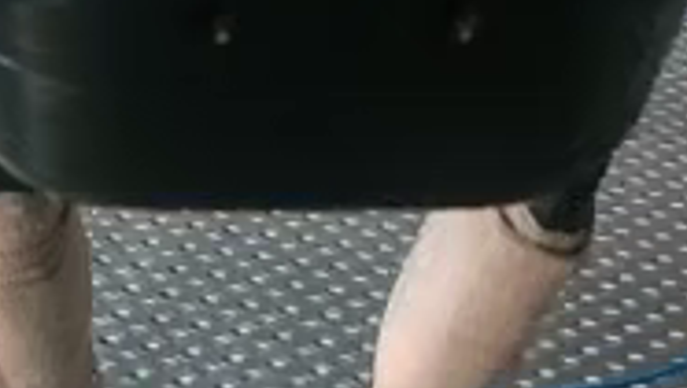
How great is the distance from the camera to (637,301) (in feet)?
1.89

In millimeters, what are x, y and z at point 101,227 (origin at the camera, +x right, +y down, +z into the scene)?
(-128, 17, 590)

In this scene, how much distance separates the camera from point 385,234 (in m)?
0.60

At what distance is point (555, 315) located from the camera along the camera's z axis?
0.56m

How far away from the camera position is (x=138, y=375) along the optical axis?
0.50m

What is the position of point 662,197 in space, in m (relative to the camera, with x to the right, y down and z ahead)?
(0.173, 0.004, 0.654)

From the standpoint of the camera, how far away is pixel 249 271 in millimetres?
568

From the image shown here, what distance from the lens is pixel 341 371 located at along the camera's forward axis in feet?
1.69

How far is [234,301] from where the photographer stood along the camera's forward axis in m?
0.55

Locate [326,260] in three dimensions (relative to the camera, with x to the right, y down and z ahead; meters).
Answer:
(-0.008, 0.034, 0.582)

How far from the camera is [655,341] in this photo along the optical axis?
551 millimetres

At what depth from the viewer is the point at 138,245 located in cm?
57.8
